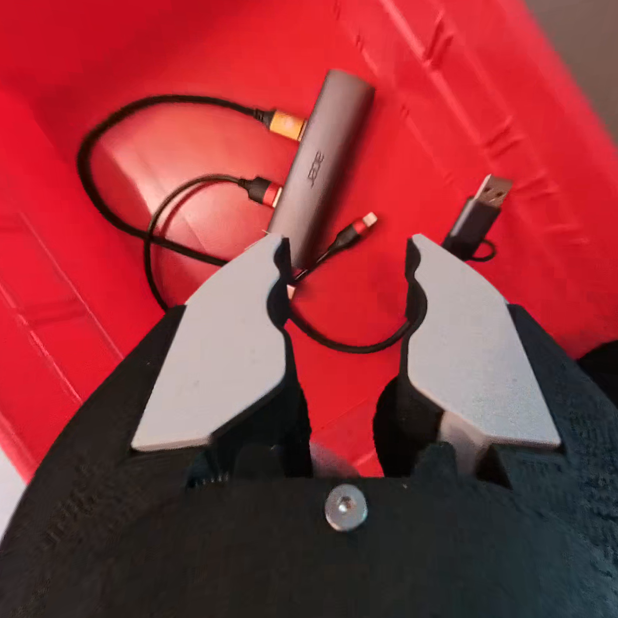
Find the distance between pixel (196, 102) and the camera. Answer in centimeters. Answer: about 20.2 centimeters
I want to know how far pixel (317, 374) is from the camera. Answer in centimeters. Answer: about 22.3 centimeters
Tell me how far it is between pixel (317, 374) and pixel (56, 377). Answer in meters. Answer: about 0.125 meters
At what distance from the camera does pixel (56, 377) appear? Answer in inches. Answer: about 6.2 inches
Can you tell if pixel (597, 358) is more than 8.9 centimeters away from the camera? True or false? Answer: true
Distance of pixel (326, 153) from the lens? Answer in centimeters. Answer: about 18.2 centimeters
